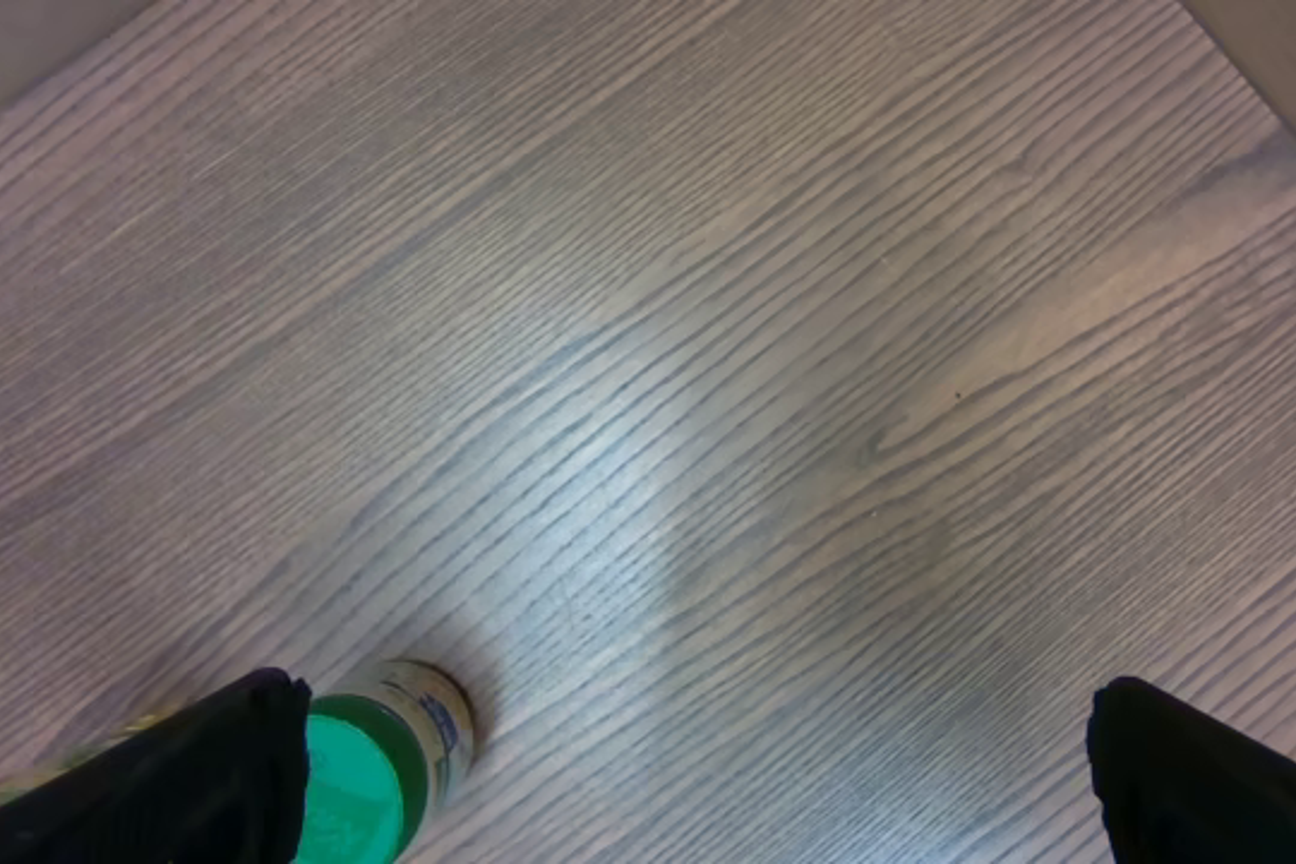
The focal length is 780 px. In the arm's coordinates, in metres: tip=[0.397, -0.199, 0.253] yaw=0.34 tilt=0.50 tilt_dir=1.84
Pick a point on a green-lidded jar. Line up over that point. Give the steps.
Green-lidded jar: pixel (368, 769)
Spot straight below the gripper: (698, 547)
Offset right in the image ≈ -0.111 m
Offset up in the image ≈ -0.068 m
Image right, in the arm's axes = (cos(yaw), sin(yaw)) = (cos(0.34), sin(0.34)) = (0.943, 0.333)
Image up, in the arm's axes = (-sin(yaw), cos(yaw)) = (-0.333, 0.943)
Move = offset right × image right + offset up × image up = -0.111 × (0.943, 0.333) + (-0.068) × (-0.333, 0.943) = (-0.082, -0.101) m
New position = tip + move = (0.397, -0.199) + (-0.082, -0.101) = (0.315, -0.300) m
Length of the move = √((-0.082)² + (-0.101)²) = 0.130 m
Lined up already (within 0.02 m)? 0.130 ≥ 0.02, so no
